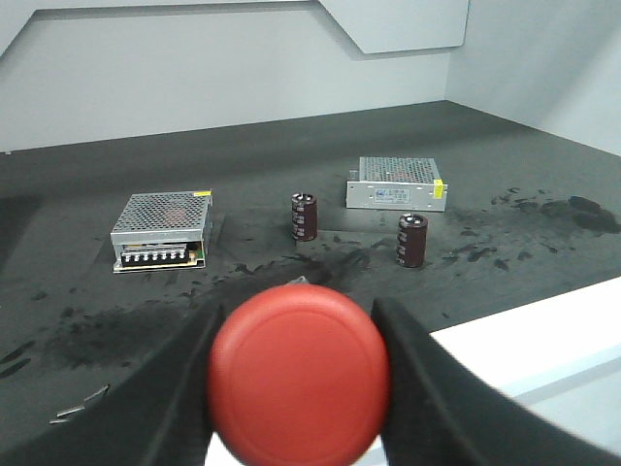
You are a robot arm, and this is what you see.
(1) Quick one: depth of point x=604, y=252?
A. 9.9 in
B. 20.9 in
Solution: B.
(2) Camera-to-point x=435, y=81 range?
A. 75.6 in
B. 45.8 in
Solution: B.
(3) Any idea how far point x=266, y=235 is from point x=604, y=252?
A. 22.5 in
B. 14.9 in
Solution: B.
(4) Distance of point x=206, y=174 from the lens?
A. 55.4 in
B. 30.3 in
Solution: B.
